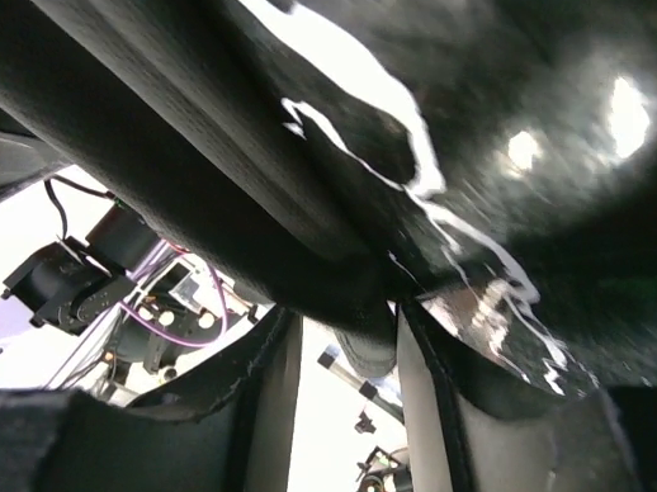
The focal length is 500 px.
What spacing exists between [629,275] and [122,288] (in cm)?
54.3

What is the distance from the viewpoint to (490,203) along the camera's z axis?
69mm

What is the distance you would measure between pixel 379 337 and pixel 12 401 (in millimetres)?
113

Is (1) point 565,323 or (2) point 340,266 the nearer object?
(1) point 565,323

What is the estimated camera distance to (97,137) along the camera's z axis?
0.091 metres

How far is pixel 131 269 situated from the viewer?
1.769ft

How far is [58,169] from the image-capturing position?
26.8cm

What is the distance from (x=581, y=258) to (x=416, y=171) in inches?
1.04

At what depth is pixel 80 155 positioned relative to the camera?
0.307ft

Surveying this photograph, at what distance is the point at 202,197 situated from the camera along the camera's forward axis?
104 millimetres

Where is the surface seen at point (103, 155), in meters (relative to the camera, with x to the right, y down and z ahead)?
(-0.041, -0.017, 0.093)

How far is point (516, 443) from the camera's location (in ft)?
0.145

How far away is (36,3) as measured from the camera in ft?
0.234

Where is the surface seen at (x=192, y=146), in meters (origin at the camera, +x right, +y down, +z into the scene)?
(-0.027, -0.020, 0.098)

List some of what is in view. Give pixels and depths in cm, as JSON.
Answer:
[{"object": "hem", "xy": [369, 343], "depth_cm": 14.2}]

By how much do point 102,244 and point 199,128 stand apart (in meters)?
0.486

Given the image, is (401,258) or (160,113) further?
(401,258)

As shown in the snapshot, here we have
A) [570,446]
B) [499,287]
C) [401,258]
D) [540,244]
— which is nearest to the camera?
[570,446]
